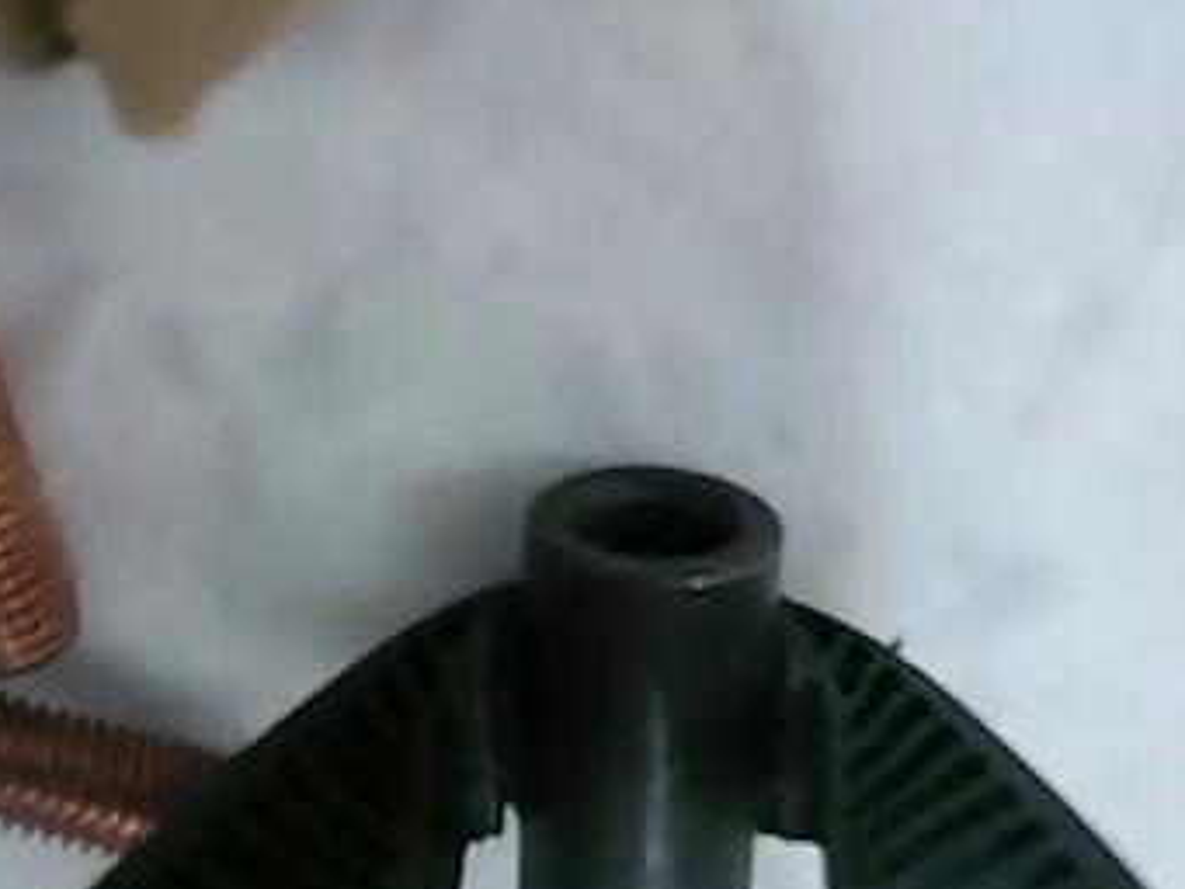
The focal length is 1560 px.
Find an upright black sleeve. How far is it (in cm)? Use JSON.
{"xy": [648, 727], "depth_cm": 11.1}
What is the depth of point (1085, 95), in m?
0.111
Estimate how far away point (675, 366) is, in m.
0.115
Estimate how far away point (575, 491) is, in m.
0.116
